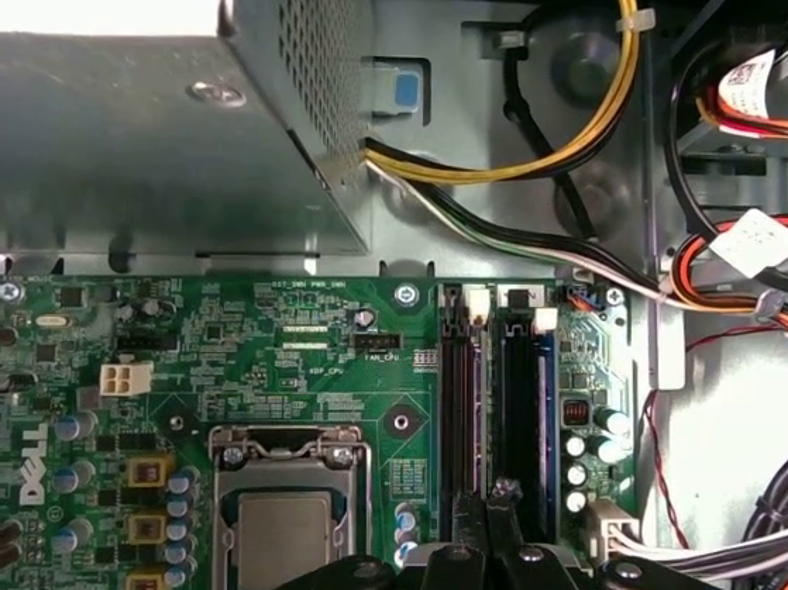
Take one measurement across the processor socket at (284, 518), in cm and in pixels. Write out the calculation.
Actual span ≈ 5.0 cm
Edge pixels: (213, 520), (369, 517)
Apparent span = √((369 − 213)² + (520 − 517)²) = 156 px
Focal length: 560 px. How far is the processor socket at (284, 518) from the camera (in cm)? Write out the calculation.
Depth = focal length × actual span ÷ apparent span = 560 × 5.0 ÷ 156 = 17.9 cm
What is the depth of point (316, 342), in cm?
19.1
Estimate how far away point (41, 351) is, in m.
0.185
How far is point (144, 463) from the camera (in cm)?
17.8
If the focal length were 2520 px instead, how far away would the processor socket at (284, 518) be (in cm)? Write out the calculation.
Depth = focal length × actual span ÷ apparent span = 2520 × 5.0 ÷ 156 = 80.8 cm
